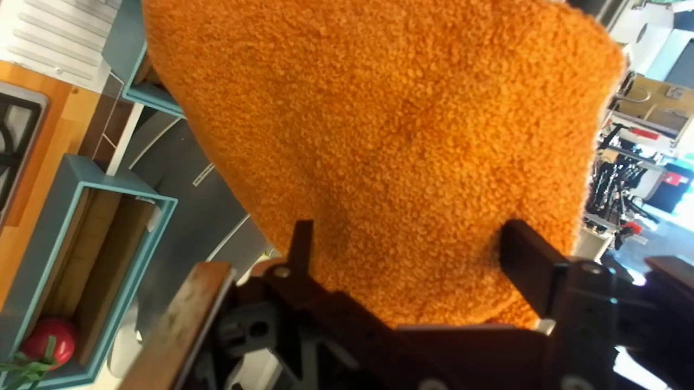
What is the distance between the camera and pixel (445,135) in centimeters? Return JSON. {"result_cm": 14.5}
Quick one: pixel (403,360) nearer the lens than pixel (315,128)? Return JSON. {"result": true}
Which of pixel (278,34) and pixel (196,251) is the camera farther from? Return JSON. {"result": "pixel (196,251)"}
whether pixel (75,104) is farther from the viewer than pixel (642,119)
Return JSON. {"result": false}
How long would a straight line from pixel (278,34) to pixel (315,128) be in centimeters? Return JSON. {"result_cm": 4.1}
